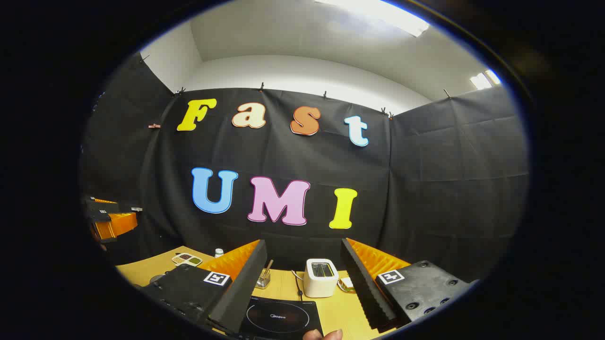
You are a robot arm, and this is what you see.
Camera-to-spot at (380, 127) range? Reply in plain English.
The spot at (380, 127) appears at a camera distance of 117.0 centimeters.

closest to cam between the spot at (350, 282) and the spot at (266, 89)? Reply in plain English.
Of the spot at (266, 89) and the spot at (350, 282), the one nearer the lens is the spot at (350, 282).

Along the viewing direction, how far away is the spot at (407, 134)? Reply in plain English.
The spot at (407, 134) lies at roughly 102.0 centimeters from the camera.

